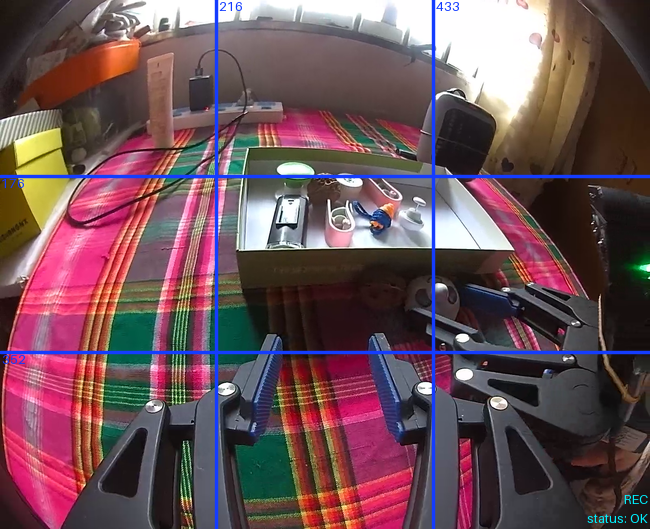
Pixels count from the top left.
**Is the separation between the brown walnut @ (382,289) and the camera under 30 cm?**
Yes.

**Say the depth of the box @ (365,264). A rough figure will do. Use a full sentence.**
In this image, the depth of the box @ (365,264) is roughly 16 cm.

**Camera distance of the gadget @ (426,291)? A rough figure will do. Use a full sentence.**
The gadget @ (426,291) appears at a camera distance of 16 cm.

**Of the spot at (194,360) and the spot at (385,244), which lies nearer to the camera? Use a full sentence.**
Checking the spot at (194,360) against the spot at (385,244), the one with less depth is the spot at (194,360).

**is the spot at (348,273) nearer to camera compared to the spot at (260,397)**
No.

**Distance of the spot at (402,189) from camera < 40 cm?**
Yes.

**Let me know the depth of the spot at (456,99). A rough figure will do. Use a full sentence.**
The spot at (456,99) has a depth from the camera of 25 cm.

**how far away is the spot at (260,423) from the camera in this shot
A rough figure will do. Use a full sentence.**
Judging by eye, the spot at (260,423) is 7 cm from the camera.

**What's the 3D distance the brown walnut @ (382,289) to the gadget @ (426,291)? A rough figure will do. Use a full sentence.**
From the brown walnut @ (382,289) to the gadget @ (426,291) it is 3 cm.

